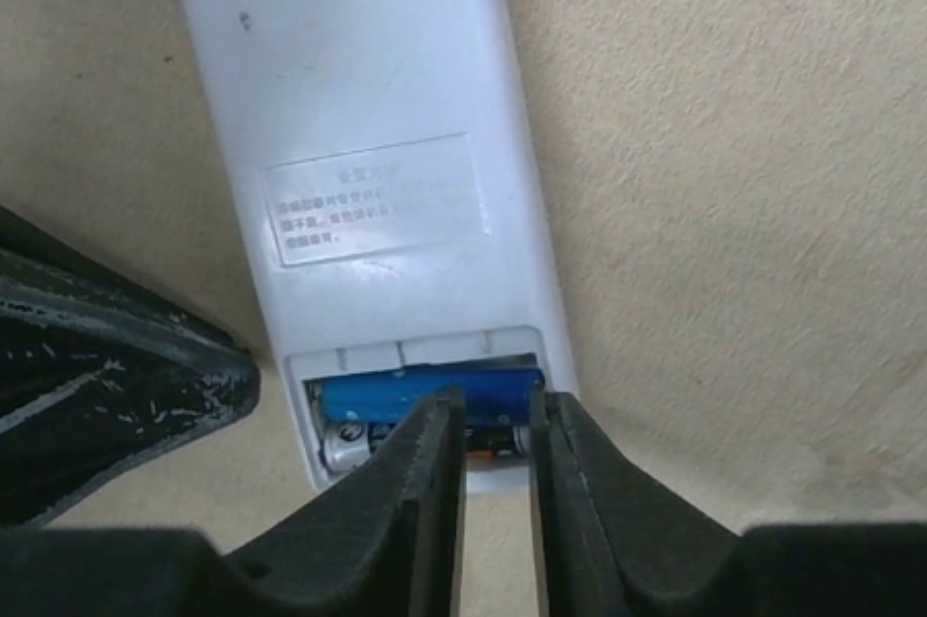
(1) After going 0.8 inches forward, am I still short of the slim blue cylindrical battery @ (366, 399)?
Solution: nope
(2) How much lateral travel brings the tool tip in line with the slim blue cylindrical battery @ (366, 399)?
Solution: left by 1.0 inches
